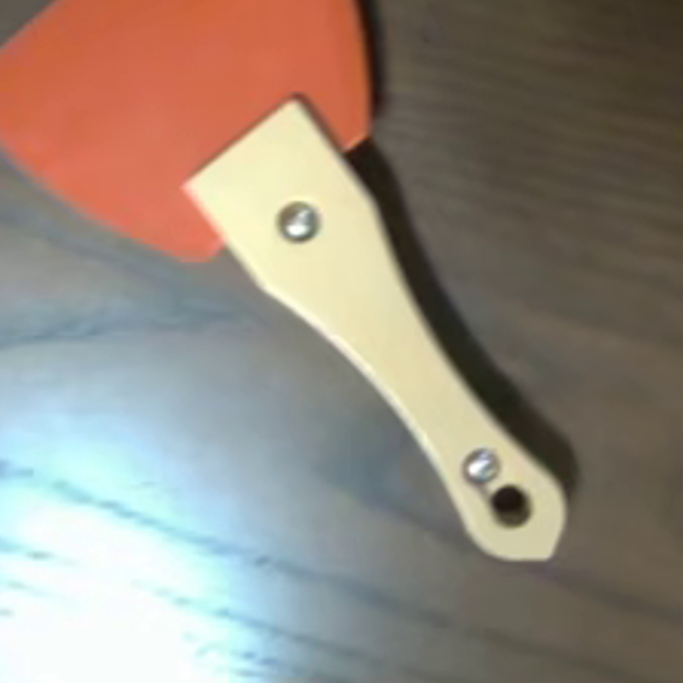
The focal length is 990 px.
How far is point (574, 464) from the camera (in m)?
0.26
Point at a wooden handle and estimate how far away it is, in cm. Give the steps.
Pixel: (282, 196)
Opposite edges: (241, 141), (550, 553)
Apparent size = √((550 - 241)² + (553 - 141)²) = 515 px
Physical size ≈ 12.9 cm
Depth = focal length × physical size / apparent size = 990 × 12.9 / 515 = 24.8 cm
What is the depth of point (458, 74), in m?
0.24
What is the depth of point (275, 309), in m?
0.26
